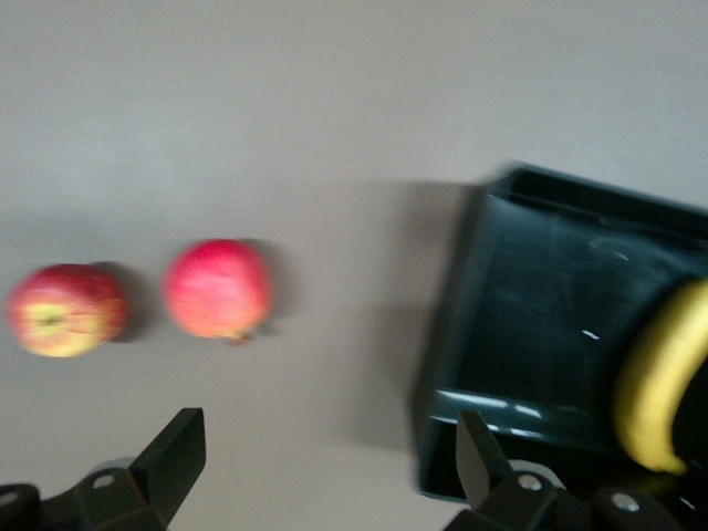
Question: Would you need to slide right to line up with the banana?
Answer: yes

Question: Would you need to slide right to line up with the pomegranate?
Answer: no

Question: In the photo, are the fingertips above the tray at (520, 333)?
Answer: no

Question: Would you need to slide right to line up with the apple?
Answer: no

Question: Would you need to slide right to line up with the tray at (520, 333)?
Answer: yes

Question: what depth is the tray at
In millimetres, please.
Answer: 393

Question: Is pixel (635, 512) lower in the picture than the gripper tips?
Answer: yes

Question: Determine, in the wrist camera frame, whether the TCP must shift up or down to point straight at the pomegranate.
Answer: up

